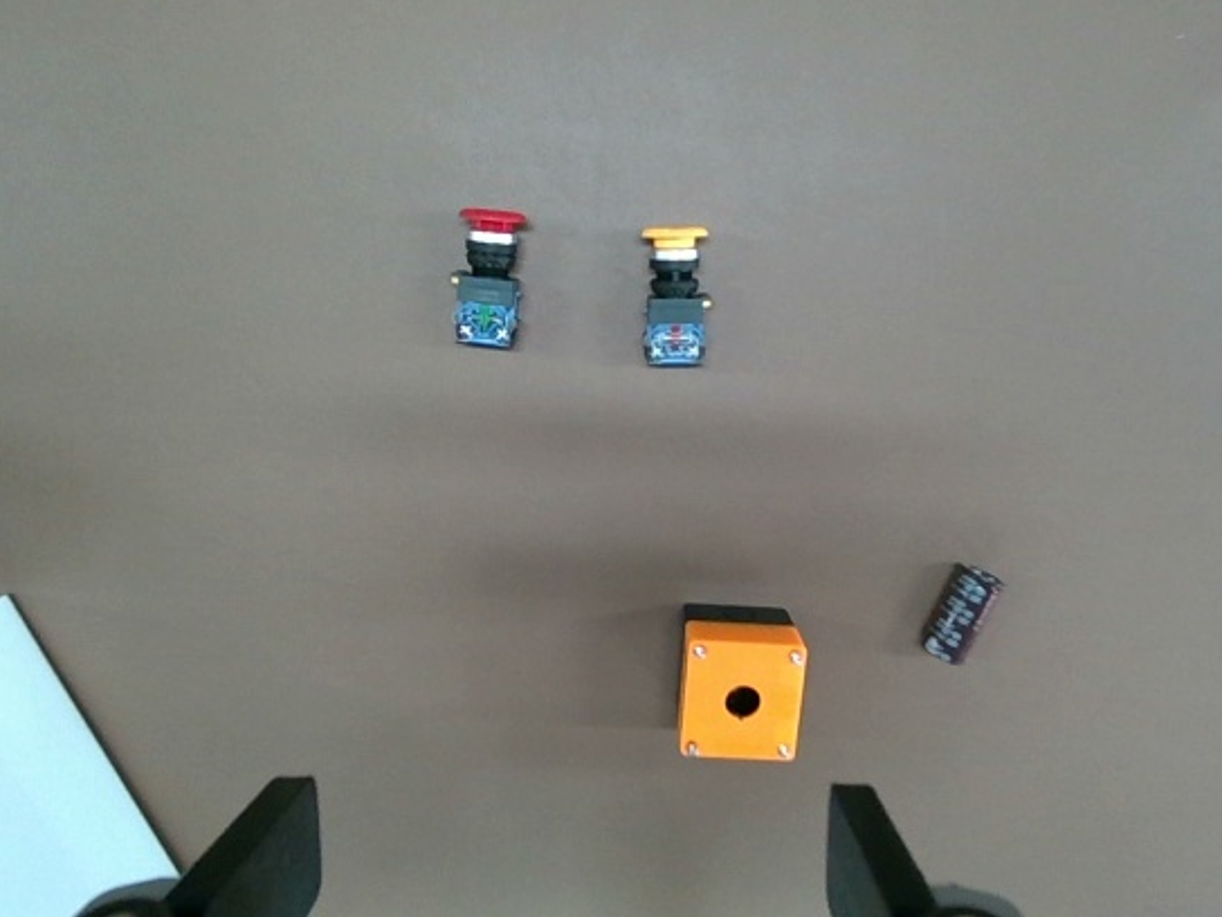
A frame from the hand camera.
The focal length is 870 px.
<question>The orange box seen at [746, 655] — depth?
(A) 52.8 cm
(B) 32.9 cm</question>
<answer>(A)</answer>
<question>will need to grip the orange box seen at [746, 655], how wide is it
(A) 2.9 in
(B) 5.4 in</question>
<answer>(A)</answer>
